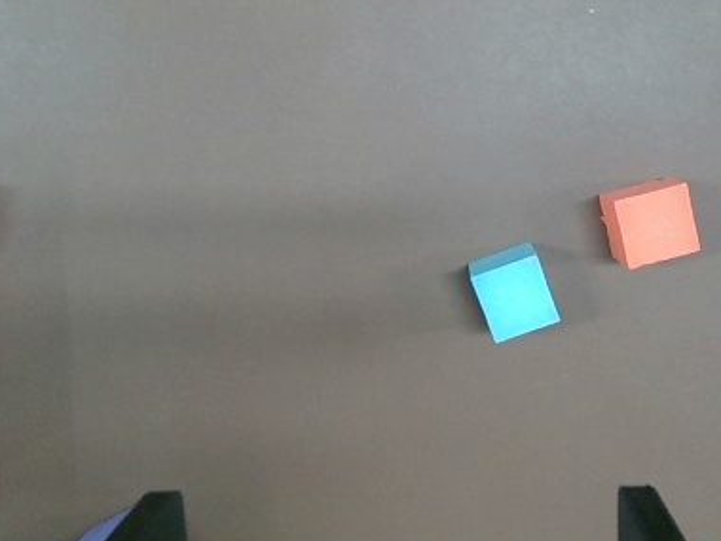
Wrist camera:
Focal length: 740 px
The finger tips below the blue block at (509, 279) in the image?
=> yes
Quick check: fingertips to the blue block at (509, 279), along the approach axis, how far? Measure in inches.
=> about 17 inches
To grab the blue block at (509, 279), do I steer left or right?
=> right
